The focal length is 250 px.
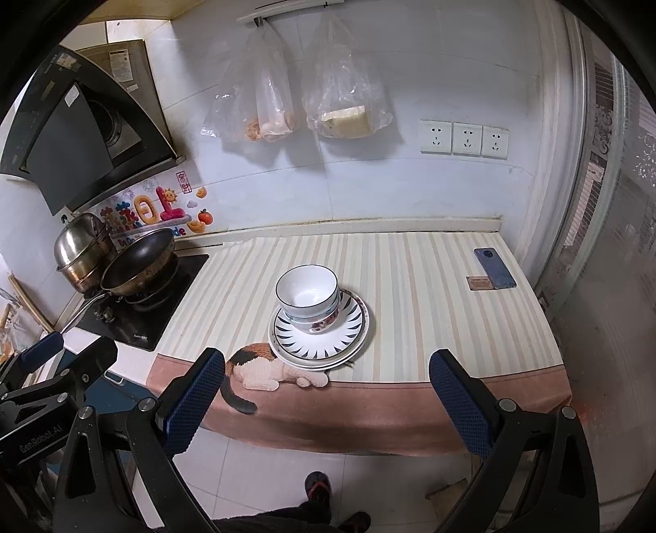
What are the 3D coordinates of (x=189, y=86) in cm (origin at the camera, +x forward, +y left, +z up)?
(47.1, 38.0, 53.0)

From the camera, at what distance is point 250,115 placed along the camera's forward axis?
49.1 centimetres

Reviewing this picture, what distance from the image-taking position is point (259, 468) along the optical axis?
91.1cm

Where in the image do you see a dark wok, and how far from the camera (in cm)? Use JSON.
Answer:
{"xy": [137, 262], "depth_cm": 71.6}

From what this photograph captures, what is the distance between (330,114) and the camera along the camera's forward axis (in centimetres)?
46.7

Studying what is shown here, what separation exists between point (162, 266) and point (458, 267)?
815mm

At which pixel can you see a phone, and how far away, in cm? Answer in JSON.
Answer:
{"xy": [494, 269], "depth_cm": 56.7}

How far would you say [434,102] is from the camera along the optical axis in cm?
47.1

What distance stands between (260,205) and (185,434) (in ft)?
2.474

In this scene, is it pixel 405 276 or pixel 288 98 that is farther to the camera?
pixel 405 276

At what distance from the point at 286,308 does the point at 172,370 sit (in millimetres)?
344

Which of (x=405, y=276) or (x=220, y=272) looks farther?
(x=220, y=272)

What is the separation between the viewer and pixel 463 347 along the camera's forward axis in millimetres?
442

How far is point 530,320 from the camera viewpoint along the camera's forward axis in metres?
0.442

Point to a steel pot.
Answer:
[80,250]

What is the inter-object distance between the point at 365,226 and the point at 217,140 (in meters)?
0.512

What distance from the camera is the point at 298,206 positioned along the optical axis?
0.741 meters

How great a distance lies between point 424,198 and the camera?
672mm

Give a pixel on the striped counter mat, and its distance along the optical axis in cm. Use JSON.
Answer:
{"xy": [417, 311], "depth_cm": 52.7}

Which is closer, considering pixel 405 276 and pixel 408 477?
pixel 405 276

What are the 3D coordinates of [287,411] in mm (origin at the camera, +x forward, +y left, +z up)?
(412, 71, -238)

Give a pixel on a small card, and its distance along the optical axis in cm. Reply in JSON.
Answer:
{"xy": [479, 282], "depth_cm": 55.2}
